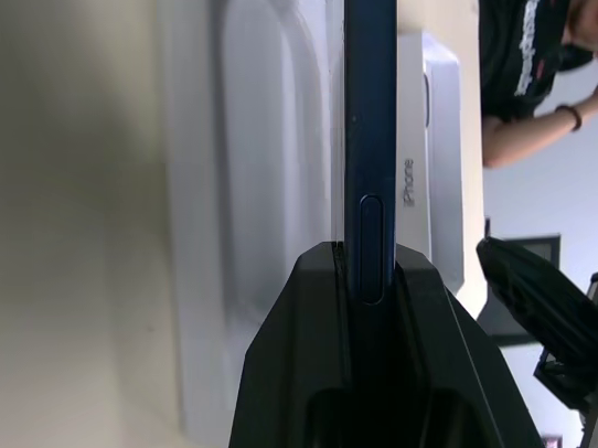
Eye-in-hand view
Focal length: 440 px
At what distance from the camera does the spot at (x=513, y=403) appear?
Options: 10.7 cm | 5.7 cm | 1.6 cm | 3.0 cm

5.7 cm

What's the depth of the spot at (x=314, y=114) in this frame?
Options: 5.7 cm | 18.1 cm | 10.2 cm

18.1 cm

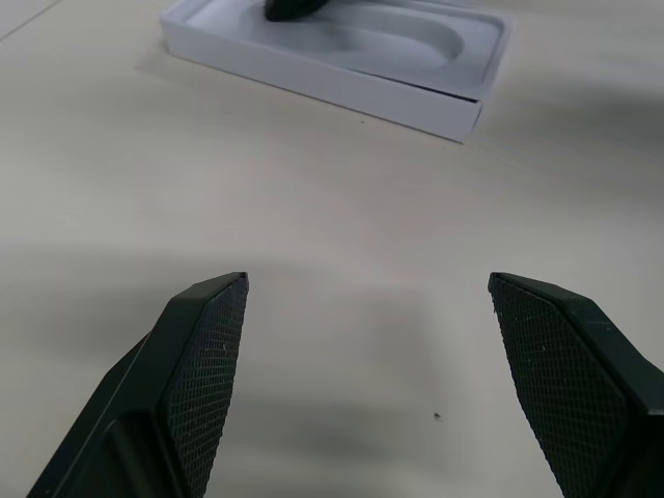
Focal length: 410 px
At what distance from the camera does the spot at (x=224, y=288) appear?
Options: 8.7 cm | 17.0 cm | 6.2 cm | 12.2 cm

8.7 cm

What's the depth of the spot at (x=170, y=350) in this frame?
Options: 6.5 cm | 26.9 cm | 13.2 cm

6.5 cm

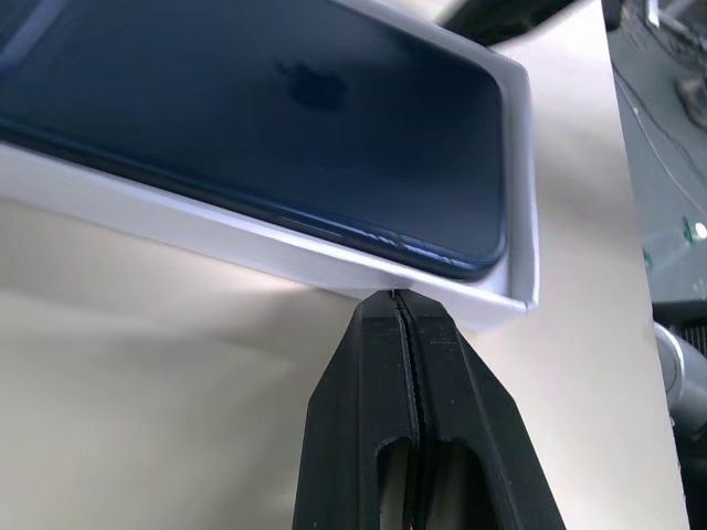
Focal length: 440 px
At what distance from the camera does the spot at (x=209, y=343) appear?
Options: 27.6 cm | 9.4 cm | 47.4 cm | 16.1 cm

9.4 cm

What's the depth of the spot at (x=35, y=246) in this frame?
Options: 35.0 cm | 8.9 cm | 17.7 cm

8.9 cm

